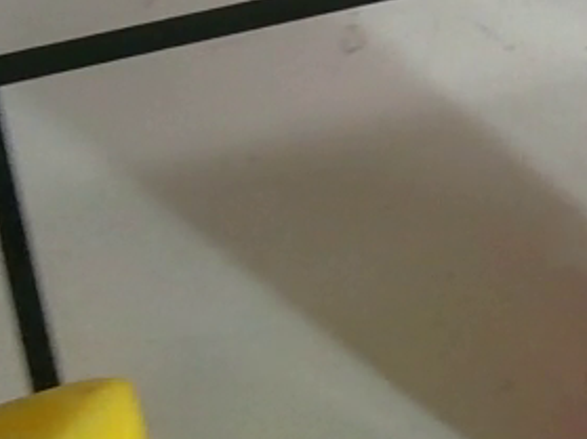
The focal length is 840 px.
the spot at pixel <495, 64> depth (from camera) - 11.1 cm
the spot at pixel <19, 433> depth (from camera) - 8.7 cm
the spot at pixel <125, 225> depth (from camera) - 11.3 cm
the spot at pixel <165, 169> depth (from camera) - 11.3 cm
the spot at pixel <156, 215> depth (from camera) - 11.3 cm
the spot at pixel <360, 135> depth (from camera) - 11.2 cm
